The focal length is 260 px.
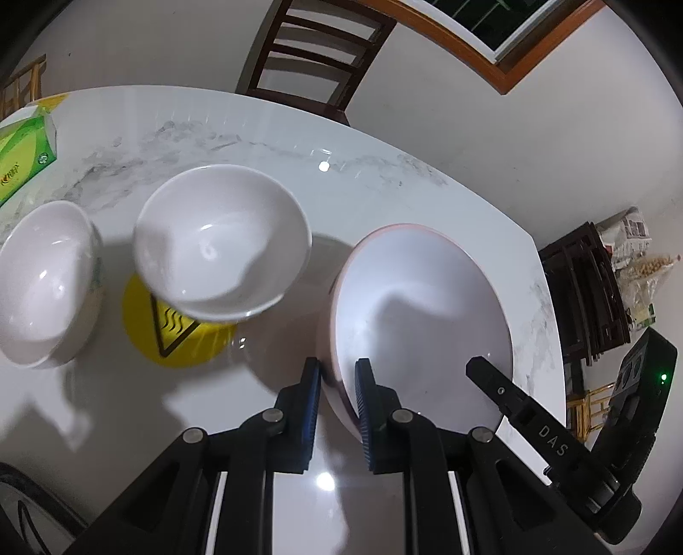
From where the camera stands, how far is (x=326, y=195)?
0.274 metres

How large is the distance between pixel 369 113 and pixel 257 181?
887mm

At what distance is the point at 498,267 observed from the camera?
38.8 centimetres

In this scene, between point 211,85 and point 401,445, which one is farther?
point 211,85

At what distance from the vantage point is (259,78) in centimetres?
59.1

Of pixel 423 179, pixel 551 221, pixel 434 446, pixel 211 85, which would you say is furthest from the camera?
pixel 551 221

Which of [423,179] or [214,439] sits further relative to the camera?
[423,179]

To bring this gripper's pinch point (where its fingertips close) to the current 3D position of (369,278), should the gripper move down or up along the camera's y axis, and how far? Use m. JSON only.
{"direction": "up", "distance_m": 0.046}

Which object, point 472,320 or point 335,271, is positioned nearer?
point 472,320

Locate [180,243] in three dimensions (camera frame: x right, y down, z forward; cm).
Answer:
(-12.2, -4.0, 17.6)

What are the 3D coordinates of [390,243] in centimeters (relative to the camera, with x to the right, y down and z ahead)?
(3.5, -3.3, 16.3)

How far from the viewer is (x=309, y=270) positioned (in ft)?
0.757

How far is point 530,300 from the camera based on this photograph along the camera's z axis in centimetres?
41.4

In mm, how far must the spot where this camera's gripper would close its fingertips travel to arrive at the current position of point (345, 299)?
50

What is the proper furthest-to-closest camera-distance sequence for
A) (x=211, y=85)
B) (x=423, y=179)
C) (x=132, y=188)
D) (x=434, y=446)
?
(x=211, y=85) → (x=423, y=179) → (x=132, y=188) → (x=434, y=446)

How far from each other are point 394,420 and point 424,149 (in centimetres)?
116.0

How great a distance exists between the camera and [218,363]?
0.563ft

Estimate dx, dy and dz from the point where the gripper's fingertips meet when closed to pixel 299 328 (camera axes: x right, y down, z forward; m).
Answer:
(-0.029, -0.008, 0.077)

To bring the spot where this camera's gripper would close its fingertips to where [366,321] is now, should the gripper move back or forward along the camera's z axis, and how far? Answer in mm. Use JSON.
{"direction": "forward", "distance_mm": 60}

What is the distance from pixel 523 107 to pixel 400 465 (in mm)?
1279

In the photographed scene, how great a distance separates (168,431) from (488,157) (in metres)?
1.386

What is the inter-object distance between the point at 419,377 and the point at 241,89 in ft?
3.329

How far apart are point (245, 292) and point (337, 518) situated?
7.95 inches

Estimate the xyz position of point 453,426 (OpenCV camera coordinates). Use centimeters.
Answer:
(8.3, 9.3, 15.5)

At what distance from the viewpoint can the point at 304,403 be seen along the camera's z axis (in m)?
0.085

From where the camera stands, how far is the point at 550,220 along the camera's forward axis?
1329mm

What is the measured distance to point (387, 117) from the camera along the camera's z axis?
818mm
